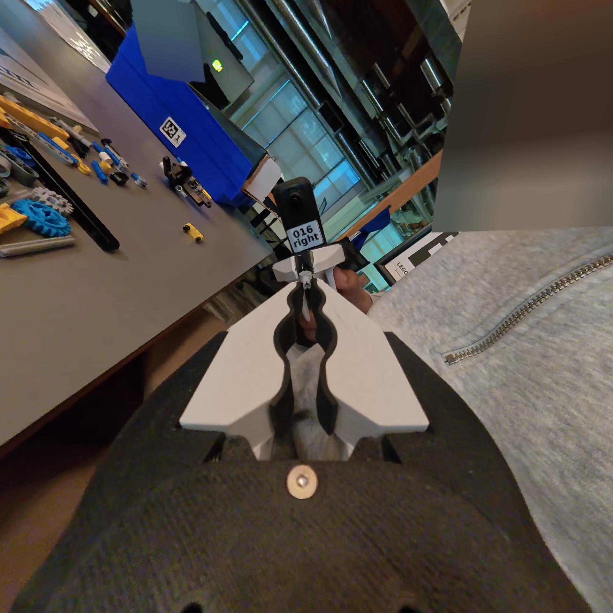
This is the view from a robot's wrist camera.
Of point (442,15) and point (383,64), the lower depth value goes to point (442,15).
distance from point (208,283) to point (442,15) is roughly 298 centimetres
Point (72,459) lies at roughly 13 centimetres from the camera.
From where the picture was taken, point (208,283) is about 25 centimetres away.
Looking through the camera, point (424,22) is about 210 centimetres away.
Of point (315,389) and point (211,386), the one sitting further away is point (315,389).
